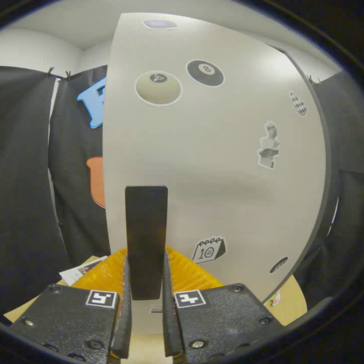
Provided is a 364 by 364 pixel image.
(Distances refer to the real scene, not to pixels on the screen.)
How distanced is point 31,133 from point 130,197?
3.184 feet

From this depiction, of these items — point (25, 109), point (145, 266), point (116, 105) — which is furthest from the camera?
point (25, 109)

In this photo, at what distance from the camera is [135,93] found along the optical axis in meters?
0.145

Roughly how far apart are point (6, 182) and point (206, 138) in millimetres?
948

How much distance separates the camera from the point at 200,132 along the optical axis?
158mm

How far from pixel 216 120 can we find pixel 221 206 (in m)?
0.101

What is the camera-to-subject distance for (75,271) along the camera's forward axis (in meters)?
0.461

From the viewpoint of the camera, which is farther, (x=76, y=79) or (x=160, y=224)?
(x=76, y=79)

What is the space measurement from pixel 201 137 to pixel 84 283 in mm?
168

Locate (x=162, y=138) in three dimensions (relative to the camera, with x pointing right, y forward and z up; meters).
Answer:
(-0.017, 0.155, 0.048)

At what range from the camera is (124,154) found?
15.1 centimetres

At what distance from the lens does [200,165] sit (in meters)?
0.162

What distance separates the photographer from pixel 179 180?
161mm

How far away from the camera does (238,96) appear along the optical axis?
0.520ft

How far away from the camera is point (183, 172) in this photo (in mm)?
161

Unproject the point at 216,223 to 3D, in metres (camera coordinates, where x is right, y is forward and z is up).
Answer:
(0.038, 0.169, -0.049)

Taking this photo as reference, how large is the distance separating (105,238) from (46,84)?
1.198 meters

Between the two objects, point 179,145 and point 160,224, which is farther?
point 179,145

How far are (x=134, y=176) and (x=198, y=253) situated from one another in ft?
0.384

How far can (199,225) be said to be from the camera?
166mm

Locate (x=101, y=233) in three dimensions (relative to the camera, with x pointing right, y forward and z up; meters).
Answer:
(-0.412, 0.759, -0.314)

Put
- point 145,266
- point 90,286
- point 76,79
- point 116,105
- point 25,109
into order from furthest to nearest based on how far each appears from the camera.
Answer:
point 76,79 > point 25,109 > point 116,105 > point 145,266 > point 90,286
